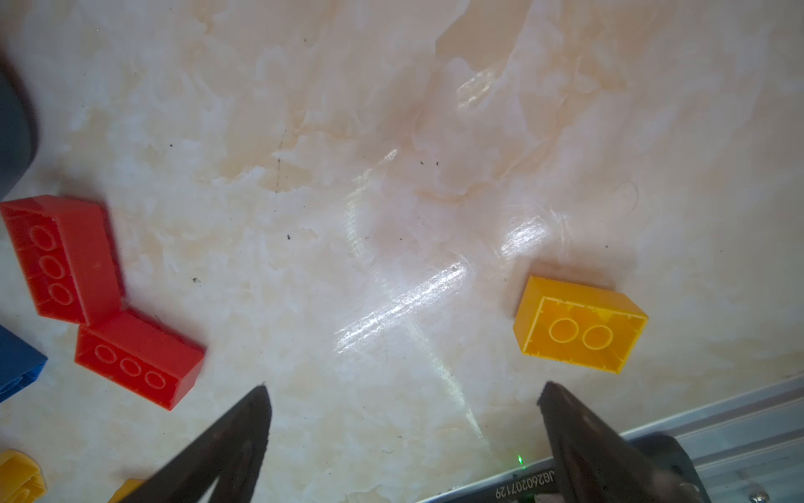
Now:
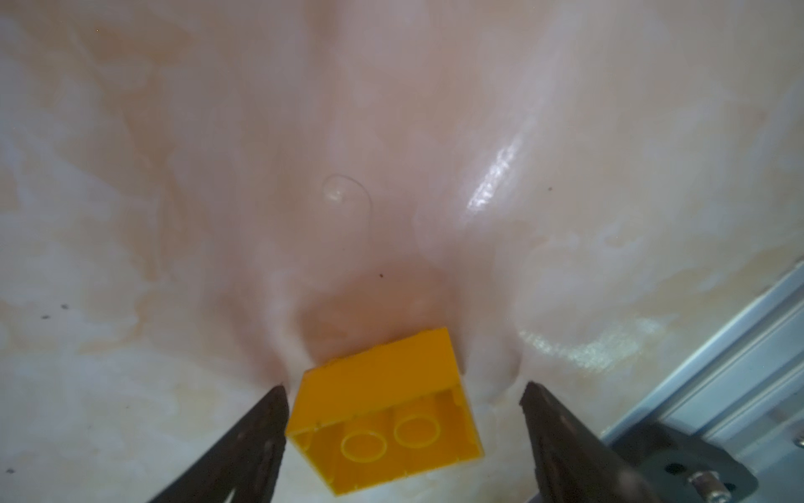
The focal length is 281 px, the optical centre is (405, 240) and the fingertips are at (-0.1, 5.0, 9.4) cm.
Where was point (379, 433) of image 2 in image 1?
[579, 326]
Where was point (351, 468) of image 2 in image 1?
[545, 340]
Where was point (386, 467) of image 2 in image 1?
[562, 351]
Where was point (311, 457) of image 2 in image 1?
[540, 318]
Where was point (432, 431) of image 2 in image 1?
[604, 342]
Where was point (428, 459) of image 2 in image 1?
[587, 358]
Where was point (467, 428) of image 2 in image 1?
[627, 349]
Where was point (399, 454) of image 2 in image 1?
[576, 346]
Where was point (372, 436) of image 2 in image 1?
[574, 325]
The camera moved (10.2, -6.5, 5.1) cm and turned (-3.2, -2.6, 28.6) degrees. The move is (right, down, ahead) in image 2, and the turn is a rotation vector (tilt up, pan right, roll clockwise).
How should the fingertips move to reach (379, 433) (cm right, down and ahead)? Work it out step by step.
Same point in image 1: (579, 326)
Lens distortion: small
Corrected for the turn = (579, 326) rotated by (3.2, 2.6, -28.6) degrees = (612, 214)
Shift in x = 612 - 379 = 233 px
Pixels from centre = 612 - 405 = 207 px
Depth = (focal length * move right - pixels from centre * move ahead) / shift = (281 * 10.2 - 207 * 5.1) / 233 = (2866.2 - 1055.7) / 233 = 1810.5 / 233 = 7.8 cm
Right of the camera: about -0.7 cm
Down from the camera: about 5.0 cm
From the fingertips = (right, down, depth) - fingertips = (-0.7, 5.0, 7.8) - (-0.1, 5.0, 9.4) = (-0.6, 0.0, -1.6) cm
Between the fingers? yes
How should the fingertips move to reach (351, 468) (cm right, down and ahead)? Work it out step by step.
Same point in image 1: (545, 340)
Lens distortion: small
Corrected for the turn = (545, 340) rotated by (3.2, 2.6, -28.6) degrees = (587, 243)
Shift in x = 587 - 351 = 236 px
Pixels from centre = 587 - 405 = 182 px
Depth = (focal length * move right - pixels from centre * move ahead) / shift = (281 * 10.2 - 182 * 5.1) / 236 = (2866.2 - 928.2) / 236 = 1938 / 236 = 8.2 cm
Right of the camera: about -1.6 cm
Down from the camera: about 6.2 cm
From the fingertips = (right, down, depth) - fingertips = (-1.6, 6.2, 8.2) - (-0.1, 5.0, 9.4) = (-1.5, 1.2, -1.2) cm
Between the fingers? yes
